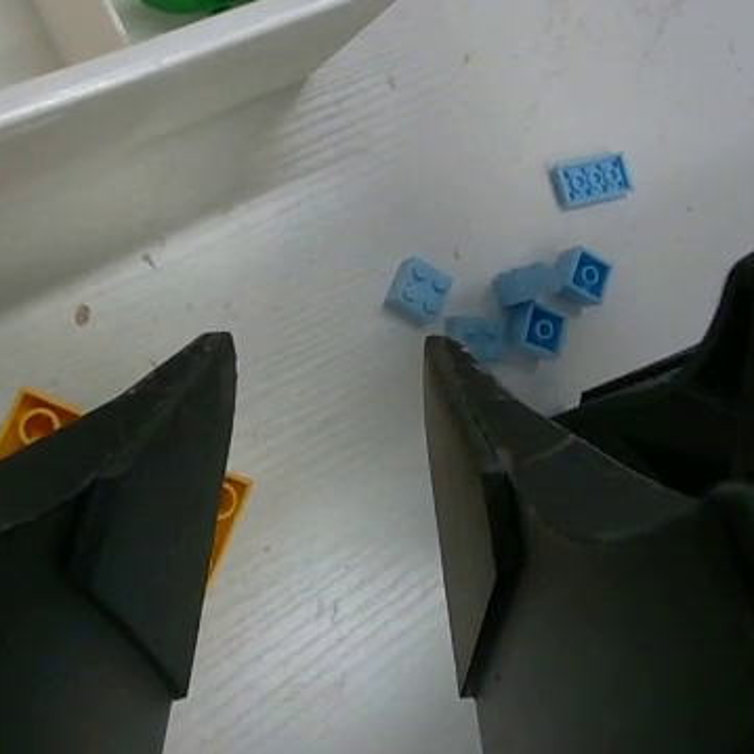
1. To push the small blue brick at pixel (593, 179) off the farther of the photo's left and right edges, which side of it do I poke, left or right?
Right.
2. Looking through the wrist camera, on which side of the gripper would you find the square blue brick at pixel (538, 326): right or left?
Right.
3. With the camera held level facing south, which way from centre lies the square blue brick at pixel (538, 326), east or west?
West.
